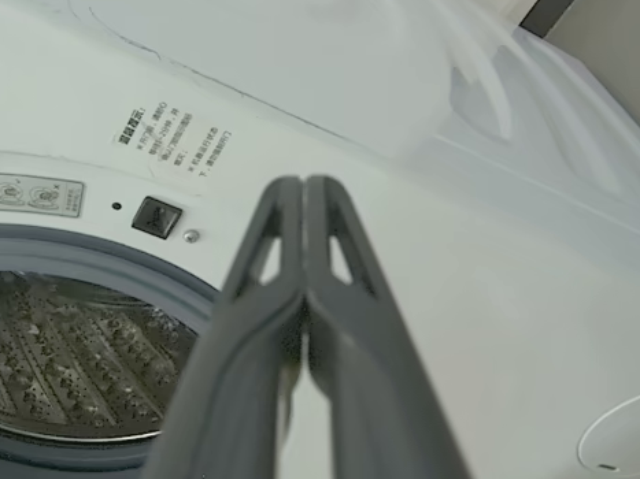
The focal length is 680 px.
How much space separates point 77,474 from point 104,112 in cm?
43.8

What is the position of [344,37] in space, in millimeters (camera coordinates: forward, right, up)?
(450, 17, 138)

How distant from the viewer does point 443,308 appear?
417 millimetres

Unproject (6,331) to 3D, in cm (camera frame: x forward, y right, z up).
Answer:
(79.9, -36.8, -10.7)

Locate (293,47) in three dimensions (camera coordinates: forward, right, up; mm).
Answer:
(388, -15, 113)

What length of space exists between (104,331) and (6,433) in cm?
25.6

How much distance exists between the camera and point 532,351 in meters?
0.45

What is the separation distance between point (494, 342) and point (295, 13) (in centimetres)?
24.9

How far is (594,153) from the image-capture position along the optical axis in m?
0.57

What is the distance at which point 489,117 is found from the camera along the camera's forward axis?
0.49m

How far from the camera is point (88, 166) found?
1.153 feet

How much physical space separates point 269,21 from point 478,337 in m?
0.23

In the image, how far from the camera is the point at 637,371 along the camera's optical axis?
475 millimetres

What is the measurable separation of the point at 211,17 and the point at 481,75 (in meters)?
0.29

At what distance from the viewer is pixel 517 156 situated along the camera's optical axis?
1.502ft

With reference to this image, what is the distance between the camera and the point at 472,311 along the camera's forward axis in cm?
42.1

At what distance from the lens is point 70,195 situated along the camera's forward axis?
36.4cm
